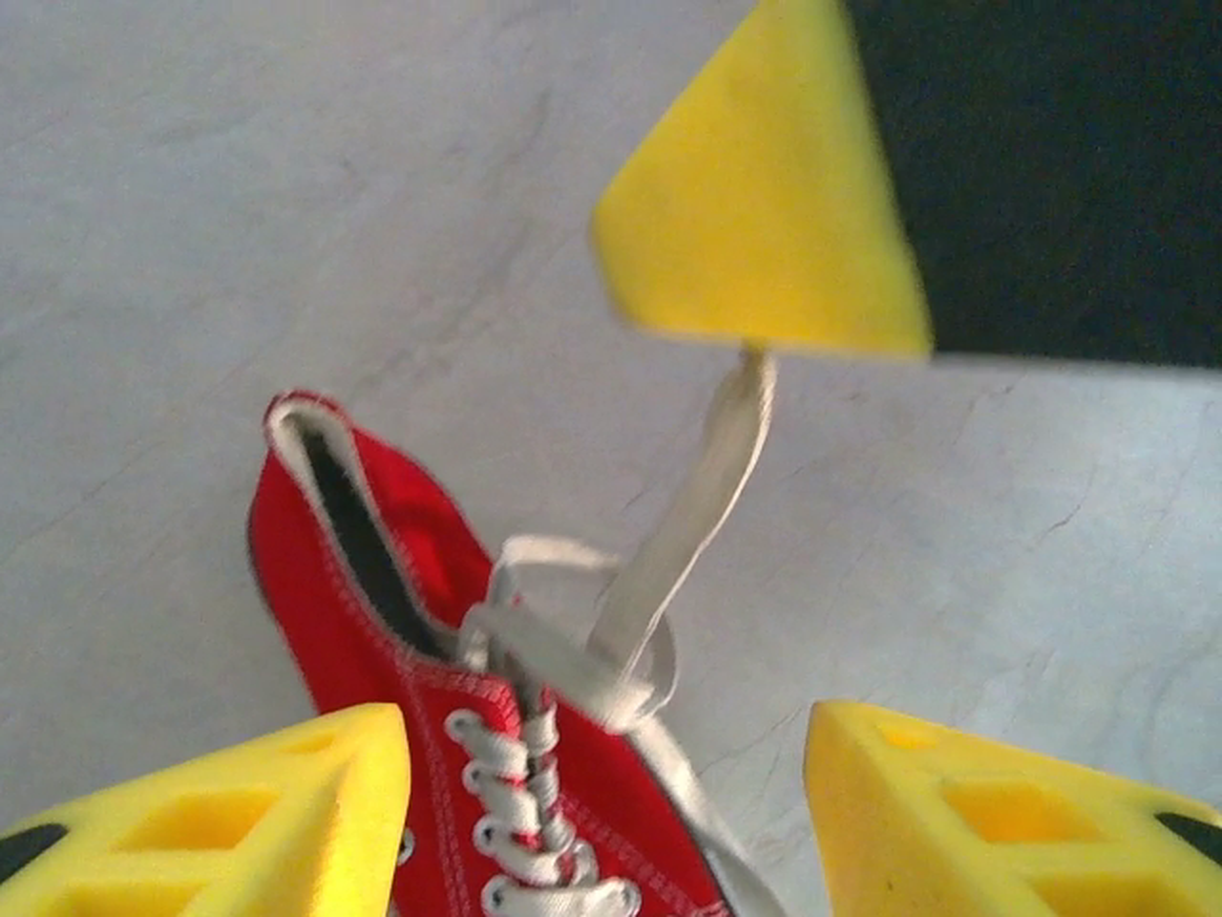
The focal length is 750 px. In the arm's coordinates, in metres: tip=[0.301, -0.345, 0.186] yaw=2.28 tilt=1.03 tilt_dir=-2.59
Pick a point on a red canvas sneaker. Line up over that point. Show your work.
Red canvas sneaker: at (392, 606)
Going straight down, the gripper lands at: (491, 835)
Offset right in the image ≈ -0.032 m
Offset up in the image ≈ 0.054 m
Image right, in the arm's axes = (cos(yaw), sin(yaw)) = (cos(2.28), sin(2.28)) = (-0.651, 0.759)
Image up, in the arm's axes = (-sin(yaw), cos(yaw)) = (-0.759, -0.651)
Move = offset right * image right + offset up * image up = -0.032 * (-0.651, 0.759) + 0.054 * (-0.759, -0.651) = (-0.020, -0.059) m
New position = tip + move = (0.301, -0.345) + (-0.020, -0.059) = (0.281, -0.404) m
Distance to move = sqrt((-0.020)^2 + (-0.059)^2) = 0.062 m
Lined up before moving (within 0.02 m)? 0.062 >= 0.02, so no
